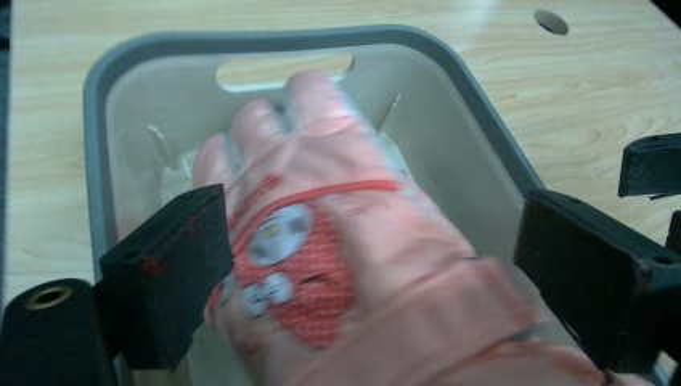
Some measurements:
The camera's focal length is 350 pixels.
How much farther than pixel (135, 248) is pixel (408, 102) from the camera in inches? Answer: around 7.4 inches
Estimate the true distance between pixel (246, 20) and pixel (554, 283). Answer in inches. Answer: around 12.8 inches
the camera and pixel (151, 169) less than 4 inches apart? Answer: no
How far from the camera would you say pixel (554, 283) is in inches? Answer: around 3.0 inches
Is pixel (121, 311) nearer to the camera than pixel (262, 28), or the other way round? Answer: pixel (121, 311)
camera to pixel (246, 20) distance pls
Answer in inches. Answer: around 12.4 inches
